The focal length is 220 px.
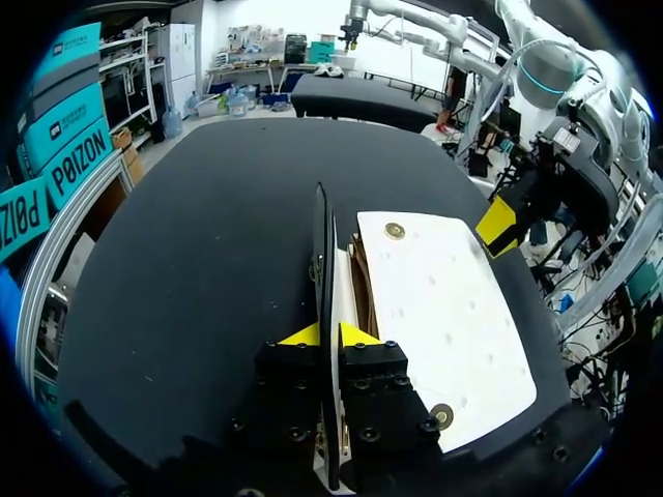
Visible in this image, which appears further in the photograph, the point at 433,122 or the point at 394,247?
the point at 433,122

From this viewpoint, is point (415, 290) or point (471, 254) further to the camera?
point (471, 254)

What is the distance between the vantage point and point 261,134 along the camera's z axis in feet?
1.478

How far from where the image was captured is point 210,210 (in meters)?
0.265

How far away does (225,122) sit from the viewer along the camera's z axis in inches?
20.30

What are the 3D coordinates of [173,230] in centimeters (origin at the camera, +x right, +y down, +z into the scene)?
(-20.7, -2.2, 23.5)

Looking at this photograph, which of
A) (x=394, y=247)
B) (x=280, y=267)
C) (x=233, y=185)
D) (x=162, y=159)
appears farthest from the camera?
(x=162, y=159)

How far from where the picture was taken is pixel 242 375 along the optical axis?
0.479 ft

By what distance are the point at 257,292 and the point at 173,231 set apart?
0.155 meters

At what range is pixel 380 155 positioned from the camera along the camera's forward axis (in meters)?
0.420

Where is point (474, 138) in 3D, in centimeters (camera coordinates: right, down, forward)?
(124.6, -94.0, 142.5)

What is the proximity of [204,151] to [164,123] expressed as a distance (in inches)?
125.48

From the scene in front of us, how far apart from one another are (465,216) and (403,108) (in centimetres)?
78.5

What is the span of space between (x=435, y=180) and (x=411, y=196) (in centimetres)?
10.3

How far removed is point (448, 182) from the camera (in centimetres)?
38.9

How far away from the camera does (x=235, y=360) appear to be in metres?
0.153

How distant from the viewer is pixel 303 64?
2.862 meters

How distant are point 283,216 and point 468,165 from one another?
1767 mm

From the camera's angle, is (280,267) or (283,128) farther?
(283,128)

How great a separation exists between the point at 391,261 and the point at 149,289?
24.8 cm

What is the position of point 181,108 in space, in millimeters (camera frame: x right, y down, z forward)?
(-2554, -2376, 2534)

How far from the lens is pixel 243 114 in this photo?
9.360 feet

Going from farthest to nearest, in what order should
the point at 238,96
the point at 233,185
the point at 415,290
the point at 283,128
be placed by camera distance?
the point at 238,96 → the point at 283,128 → the point at 233,185 → the point at 415,290
